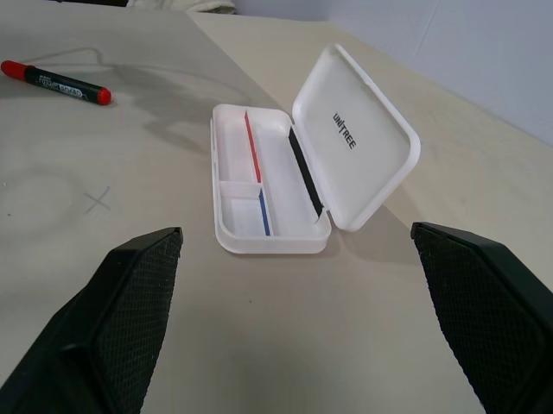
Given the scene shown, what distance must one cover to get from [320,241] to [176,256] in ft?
0.563

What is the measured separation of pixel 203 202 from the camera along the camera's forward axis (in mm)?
307

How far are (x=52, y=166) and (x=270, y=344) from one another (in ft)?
0.832

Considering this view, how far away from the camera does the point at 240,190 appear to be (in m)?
0.300

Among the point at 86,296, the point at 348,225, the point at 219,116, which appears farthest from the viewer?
the point at 219,116

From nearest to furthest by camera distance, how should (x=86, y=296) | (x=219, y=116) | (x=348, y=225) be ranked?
(x=86, y=296) < (x=348, y=225) < (x=219, y=116)

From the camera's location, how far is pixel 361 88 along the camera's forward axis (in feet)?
0.911

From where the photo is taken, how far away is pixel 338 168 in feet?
0.948

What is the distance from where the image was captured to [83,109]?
39.1 cm

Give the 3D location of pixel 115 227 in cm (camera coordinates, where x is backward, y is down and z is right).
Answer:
(-26.9, 1.6, -12.4)

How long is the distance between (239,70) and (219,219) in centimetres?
37.6

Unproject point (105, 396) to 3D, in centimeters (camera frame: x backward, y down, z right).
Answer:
(-6.0, 3.4, -3.0)

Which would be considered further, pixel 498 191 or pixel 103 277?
pixel 498 191

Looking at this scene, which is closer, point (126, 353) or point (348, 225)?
point (126, 353)

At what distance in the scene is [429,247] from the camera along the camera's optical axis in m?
0.093

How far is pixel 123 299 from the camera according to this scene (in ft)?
0.210

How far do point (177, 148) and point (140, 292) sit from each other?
0.312 meters

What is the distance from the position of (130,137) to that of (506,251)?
366 millimetres

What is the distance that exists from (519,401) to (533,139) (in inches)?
28.99

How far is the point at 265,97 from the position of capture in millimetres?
493

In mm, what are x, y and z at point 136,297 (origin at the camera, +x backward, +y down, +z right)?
(-69, 19, -28)

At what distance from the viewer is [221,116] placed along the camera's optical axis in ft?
1.280

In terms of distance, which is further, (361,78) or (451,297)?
(361,78)
